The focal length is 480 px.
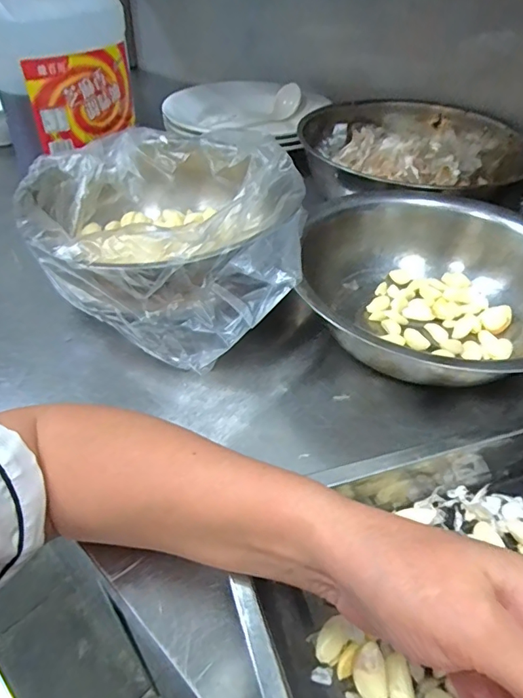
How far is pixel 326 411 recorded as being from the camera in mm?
418

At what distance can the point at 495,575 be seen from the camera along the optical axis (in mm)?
181

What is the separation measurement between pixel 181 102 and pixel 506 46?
63.8 centimetres

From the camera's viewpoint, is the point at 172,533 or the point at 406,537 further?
the point at 172,533

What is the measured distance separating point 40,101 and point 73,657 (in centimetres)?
105.8

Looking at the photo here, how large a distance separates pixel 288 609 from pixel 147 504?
11.5 cm

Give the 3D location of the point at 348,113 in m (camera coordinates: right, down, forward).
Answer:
(0.137, -0.370, 0.755)

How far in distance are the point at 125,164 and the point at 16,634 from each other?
1.03 metres

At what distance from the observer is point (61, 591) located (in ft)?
3.63

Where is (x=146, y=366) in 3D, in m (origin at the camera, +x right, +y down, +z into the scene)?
(-0.112, 0.016, 0.470)

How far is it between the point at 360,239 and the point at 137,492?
379mm

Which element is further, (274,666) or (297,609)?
(297,609)

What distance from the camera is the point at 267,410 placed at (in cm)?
42.3

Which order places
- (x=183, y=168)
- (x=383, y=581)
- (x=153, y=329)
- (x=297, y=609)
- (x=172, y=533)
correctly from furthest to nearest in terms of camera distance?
(x=183, y=168) → (x=153, y=329) → (x=297, y=609) → (x=172, y=533) → (x=383, y=581)

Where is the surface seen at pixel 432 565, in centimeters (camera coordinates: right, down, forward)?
(6.5, 8.2, 18.5)

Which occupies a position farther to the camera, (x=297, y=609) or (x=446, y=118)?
(x=446, y=118)

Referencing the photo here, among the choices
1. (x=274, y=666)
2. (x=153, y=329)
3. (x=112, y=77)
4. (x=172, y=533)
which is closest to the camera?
(x=274, y=666)

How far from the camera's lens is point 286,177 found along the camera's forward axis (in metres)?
0.47

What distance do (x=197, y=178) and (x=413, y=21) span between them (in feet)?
2.12

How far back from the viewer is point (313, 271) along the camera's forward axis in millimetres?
515

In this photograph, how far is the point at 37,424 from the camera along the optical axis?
0.29m

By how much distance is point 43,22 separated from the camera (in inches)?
24.18

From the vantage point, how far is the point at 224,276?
422mm
